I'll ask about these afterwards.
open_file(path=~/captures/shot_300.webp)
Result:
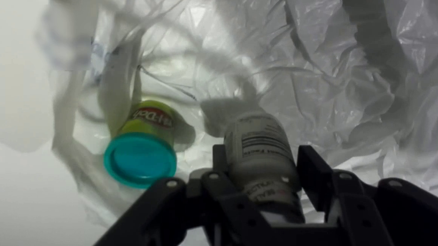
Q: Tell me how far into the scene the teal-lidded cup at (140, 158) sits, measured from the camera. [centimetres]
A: 18
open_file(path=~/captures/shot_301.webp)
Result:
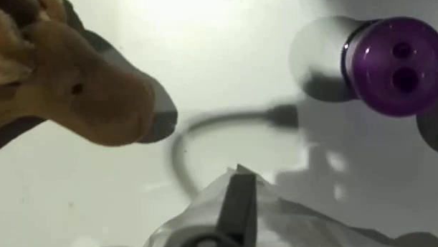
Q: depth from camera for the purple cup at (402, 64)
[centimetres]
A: 23
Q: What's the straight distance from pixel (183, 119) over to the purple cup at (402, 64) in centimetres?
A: 13
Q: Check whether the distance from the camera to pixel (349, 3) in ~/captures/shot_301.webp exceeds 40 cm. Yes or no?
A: no
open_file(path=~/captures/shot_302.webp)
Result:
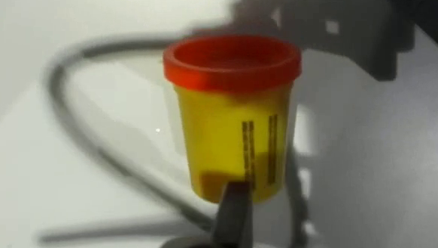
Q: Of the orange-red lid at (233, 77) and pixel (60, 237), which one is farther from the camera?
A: pixel (60, 237)
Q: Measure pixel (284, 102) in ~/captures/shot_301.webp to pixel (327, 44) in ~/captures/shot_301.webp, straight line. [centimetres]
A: 4
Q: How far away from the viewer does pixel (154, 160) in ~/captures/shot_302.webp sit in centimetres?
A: 25
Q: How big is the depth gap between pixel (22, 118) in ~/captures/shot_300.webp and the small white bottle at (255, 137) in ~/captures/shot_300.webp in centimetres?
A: 10
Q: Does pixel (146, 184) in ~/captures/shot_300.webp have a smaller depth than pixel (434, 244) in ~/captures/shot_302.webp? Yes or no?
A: yes
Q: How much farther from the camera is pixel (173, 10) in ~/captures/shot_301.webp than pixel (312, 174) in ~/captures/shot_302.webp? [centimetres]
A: 5
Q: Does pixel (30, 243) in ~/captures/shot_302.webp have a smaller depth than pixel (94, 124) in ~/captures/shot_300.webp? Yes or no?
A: no
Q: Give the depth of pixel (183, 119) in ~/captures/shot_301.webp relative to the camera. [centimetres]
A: 30
